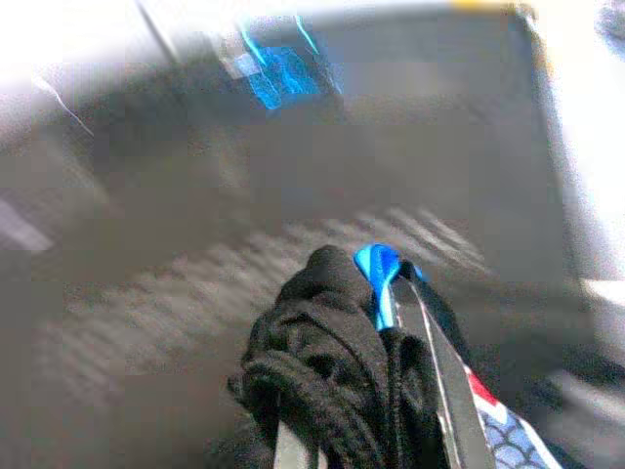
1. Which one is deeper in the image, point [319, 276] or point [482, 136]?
point [482, 136]
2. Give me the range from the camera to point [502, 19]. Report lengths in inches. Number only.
8.3
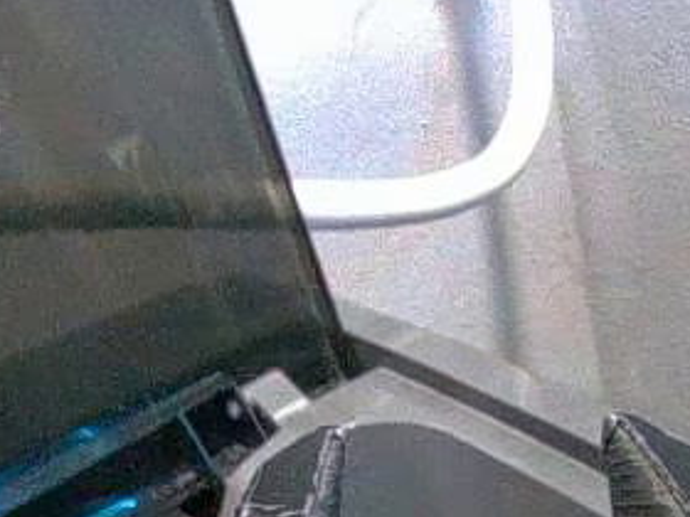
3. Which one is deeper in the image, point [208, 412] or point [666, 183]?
point [666, 183]
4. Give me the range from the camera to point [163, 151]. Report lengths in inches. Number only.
11.3
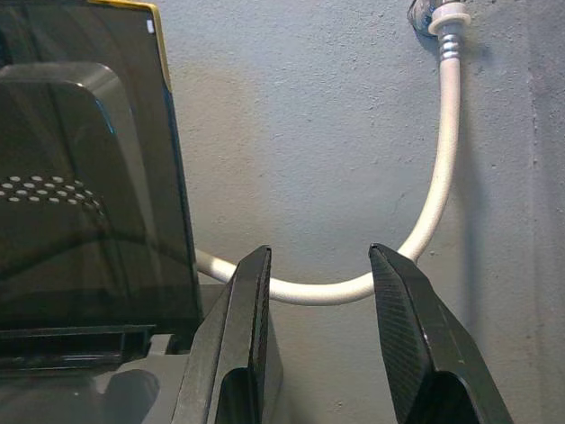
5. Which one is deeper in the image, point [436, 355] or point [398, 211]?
point [398, 211]
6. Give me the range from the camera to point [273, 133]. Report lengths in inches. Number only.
16.5
